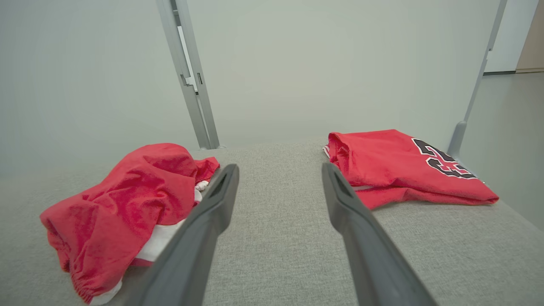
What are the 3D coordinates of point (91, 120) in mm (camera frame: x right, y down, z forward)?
(-636, -112, 720)

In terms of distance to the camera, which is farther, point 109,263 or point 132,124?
point 132,124

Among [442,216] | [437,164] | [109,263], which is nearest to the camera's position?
[109,263]

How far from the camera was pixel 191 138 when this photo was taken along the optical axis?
770 mm

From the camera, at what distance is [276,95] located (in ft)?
2.324

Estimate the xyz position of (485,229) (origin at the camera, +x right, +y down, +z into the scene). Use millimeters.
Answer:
(246, 88, 230)

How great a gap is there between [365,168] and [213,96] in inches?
22.38

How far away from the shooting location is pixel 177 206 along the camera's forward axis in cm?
22.3

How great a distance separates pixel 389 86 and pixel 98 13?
0.926 metres

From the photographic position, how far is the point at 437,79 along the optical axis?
0.708m

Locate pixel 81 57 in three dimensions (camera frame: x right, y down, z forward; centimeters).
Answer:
(-59.0, -29.7, 62.3)

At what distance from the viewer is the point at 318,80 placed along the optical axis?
0.693 meters

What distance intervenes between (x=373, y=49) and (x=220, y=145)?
60.9 cm

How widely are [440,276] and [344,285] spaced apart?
0.092m

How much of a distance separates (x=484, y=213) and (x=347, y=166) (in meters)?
0.173

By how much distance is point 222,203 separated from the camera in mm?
84

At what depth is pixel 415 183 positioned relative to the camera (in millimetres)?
264

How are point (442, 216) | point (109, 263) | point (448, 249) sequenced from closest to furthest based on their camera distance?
point (109, 263) < point (448, 249) < point (442, 216)

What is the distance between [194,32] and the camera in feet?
2.008

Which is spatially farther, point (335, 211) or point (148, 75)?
point (148, 75)

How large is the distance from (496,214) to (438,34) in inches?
25.54

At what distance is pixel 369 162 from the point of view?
292 millimetres

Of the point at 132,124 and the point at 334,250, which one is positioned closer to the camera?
the point at 334,250
